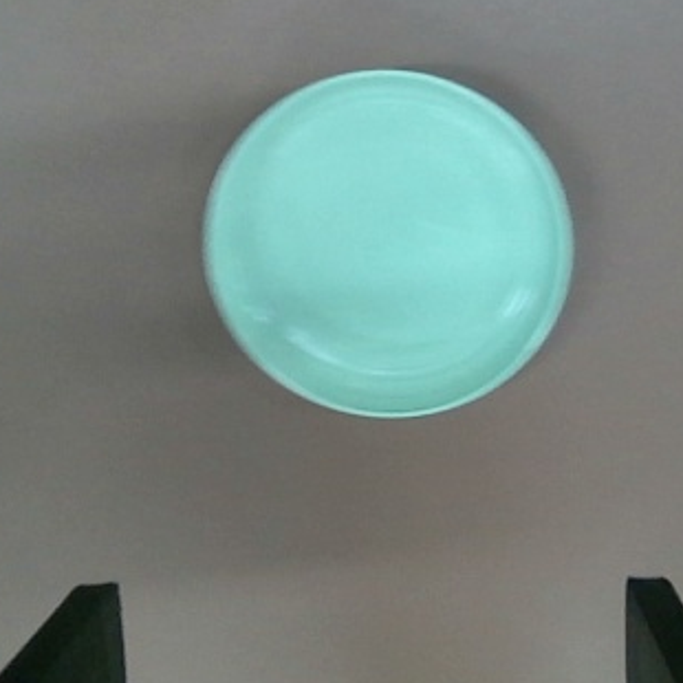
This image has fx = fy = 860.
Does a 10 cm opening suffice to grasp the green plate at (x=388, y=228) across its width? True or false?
false

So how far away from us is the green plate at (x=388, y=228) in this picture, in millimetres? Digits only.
485

